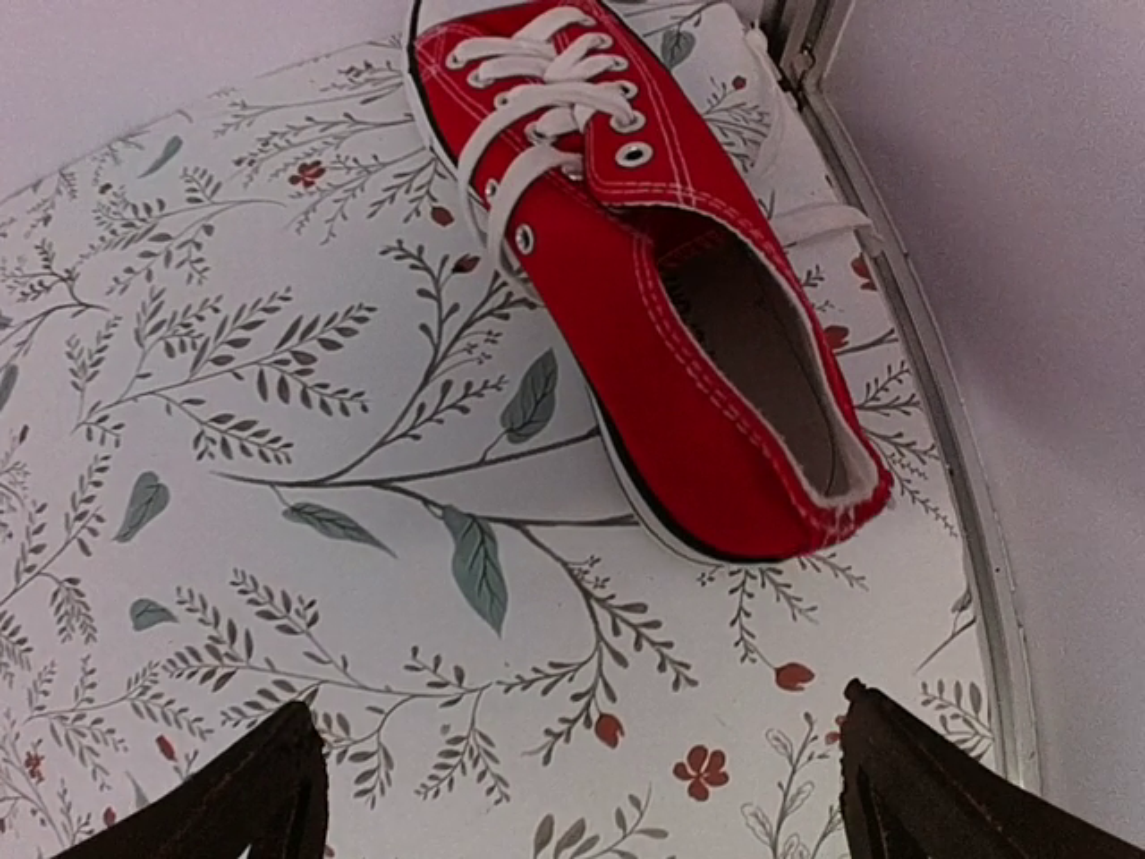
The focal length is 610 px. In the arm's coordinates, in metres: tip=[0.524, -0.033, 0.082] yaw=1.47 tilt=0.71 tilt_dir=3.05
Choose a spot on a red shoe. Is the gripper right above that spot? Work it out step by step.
Red shoe: at (637, 233)
Spot straight below the gripper: (582, 678)
Offset right in the picture ~ 0.016 m
Offset up in the picture ~ 0.109 m
Picture right, in the arm's axes = (cos(yaw), sin(yaw)) = (cos(1.47), sin(1.47)) = (0.101, 0.995)
Picture up, in the arm's axes = (-sin(yaw), cos(yaw)) = (-0.995, 0.101)
Move = offset right * picture right + offset up * picture up = 0.016 * (0.101, 0.995) + 0.109 * (-0.995, 0.101) = (-0.107, 0.027) m
Goal = tip + move = (0.524, -0.033) + (-0.107, 0.027) = (0.417, -0.006) m
Distance to move = sqrt((-0.107)**2 + 0.027**2) = 0.110 m
Lined up (within 0.02 m)? 0.110 >= 0.02, so no
